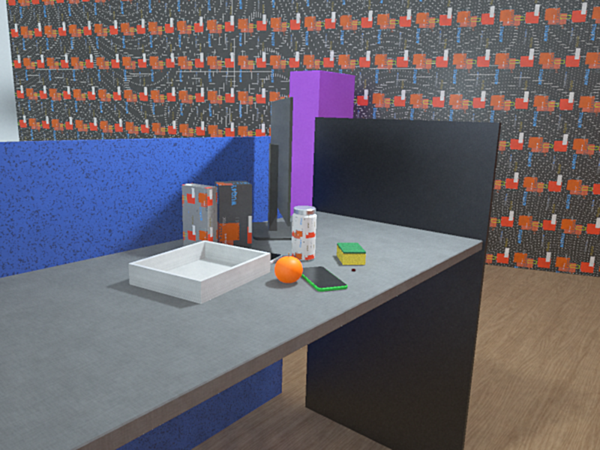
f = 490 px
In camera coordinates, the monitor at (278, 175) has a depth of 151 centimetres.
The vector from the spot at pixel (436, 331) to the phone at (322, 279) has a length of 76 centimetres.
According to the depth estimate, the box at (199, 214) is 128 centimetres from the camera.
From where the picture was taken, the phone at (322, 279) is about 111 centimetres away.
